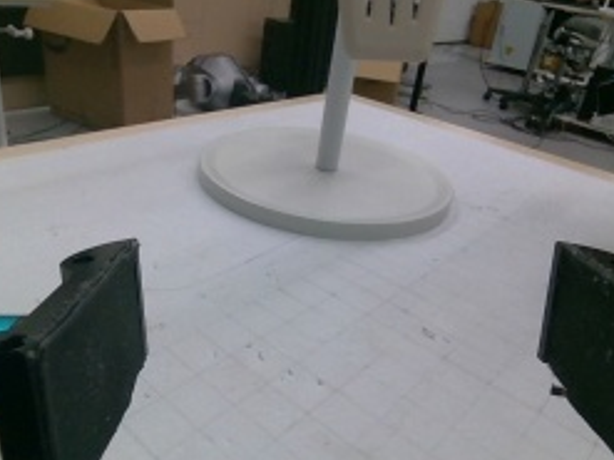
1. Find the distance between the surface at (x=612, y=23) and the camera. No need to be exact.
11 ft
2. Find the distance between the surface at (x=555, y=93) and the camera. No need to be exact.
11 ft
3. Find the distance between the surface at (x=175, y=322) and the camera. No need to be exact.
1 ft
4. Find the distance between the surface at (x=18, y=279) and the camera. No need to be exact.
1 ft
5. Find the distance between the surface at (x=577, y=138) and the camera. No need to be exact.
11 ft
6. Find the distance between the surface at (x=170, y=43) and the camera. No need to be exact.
7 ft
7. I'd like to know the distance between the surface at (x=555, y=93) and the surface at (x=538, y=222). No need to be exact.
11 ft
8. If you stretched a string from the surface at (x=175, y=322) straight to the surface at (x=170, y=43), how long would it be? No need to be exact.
7 ft
